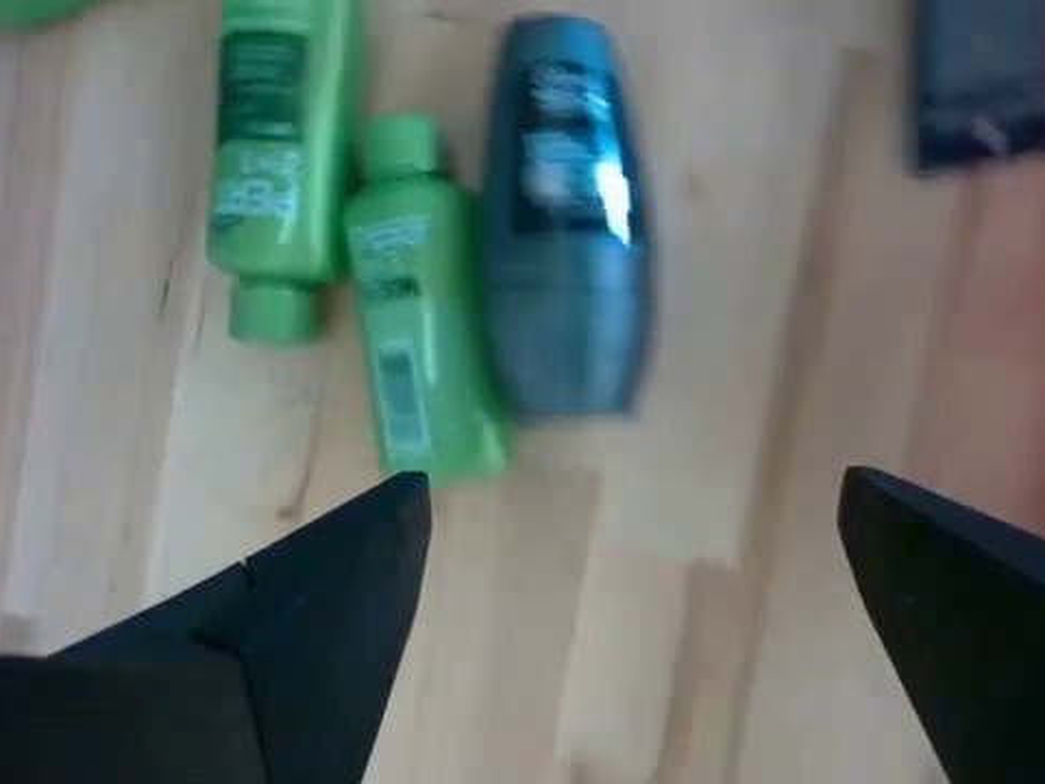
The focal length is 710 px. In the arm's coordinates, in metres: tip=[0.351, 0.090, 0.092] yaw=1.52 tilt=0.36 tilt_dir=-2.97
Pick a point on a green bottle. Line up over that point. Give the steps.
Green bottle: pixel (445, 427)
Where the gripper would land: (647, 451)
Offset right in the image: about -0.053 m
Offset up in the image: about 0.008 m
Image right, in the arm's axes = (cos(yaw), sin(yaw)) = (cos(1.52), sin(1.52)) = (0.051, 0.999)
Image up, in the arm's axes = (-sin(yaw), cos(yaw)) = (-0.999, 0.051)
Move = offset right * image right + offset up * image up = -0.053 * (0.051, 0.999) + 0.008 * (-0.999, 0.051) = (-0.011, -0.053) m
Goal = tip + move = (0.351, 0.090) + (-0.011, -0.053) = (0.340, 0.037) m
Length of the move = sqrt((-0.011)^2 + (-0.053)^2) = 0.054 m
Lined up before moving (within 0.02 m)? 0.054 >= 0.02, so no
